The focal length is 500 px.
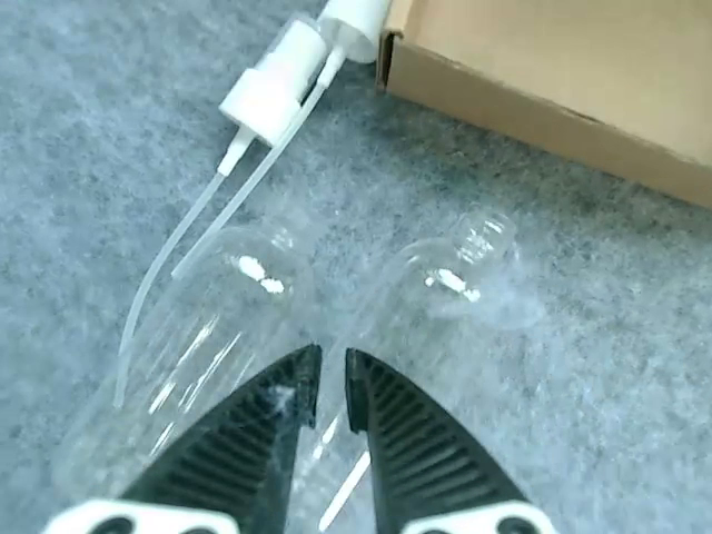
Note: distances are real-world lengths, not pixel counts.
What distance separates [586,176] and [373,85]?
0.274 ft

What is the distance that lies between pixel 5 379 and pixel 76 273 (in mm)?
46

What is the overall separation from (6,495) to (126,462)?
0.047m

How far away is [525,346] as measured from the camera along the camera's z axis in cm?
18.2

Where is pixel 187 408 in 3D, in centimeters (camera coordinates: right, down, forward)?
(-6.5, 5.0, 18.0)

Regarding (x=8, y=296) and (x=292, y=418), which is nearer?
(x=292, y=418)

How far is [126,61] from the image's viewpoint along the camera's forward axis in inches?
7.06

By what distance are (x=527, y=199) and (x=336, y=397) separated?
99 millimetres

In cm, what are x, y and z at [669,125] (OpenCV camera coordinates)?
(10.7, -5.1, 18.0)

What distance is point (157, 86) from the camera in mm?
179

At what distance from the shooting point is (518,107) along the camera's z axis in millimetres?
148

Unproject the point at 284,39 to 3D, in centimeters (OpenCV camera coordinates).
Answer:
(-2.8, -7.6, 16.7)

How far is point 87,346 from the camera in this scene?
18.0 cm

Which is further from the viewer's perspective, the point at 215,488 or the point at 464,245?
the point at 464,245

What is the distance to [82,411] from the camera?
0.180 m

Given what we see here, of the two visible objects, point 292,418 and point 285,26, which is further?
point 285,26

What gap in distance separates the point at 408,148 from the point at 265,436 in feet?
0.389

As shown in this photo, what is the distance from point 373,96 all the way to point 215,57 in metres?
0.058

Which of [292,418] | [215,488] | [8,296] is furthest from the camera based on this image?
[8,296]

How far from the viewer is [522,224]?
0.593 ft

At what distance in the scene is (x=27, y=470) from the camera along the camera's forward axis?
18.0 centimetres

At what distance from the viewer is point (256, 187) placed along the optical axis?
0.180 m

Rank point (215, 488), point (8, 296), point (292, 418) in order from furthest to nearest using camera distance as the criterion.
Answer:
point (8, 296) > point (292, 418) > point (215, 488)
